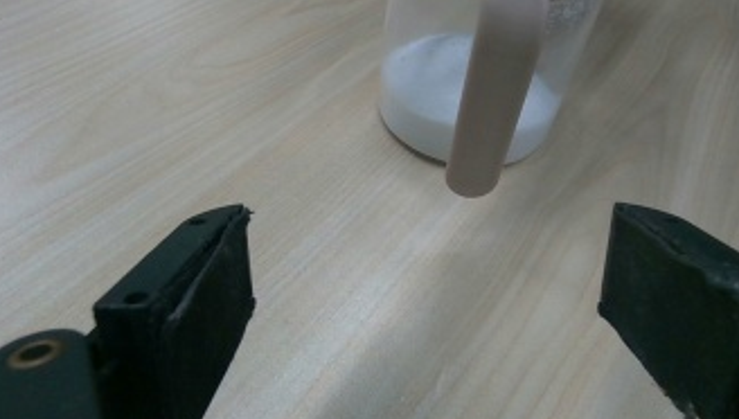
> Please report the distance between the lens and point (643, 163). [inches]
Approximately 8.3 in.
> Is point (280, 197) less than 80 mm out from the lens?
no
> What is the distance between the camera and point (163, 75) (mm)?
About 235 mm from the camera.
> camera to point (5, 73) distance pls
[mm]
Point (5, 73) sits about 230 mm away.
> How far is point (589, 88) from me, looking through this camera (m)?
Looks like 0.245 m.
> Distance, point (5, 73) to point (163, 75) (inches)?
2.8 in
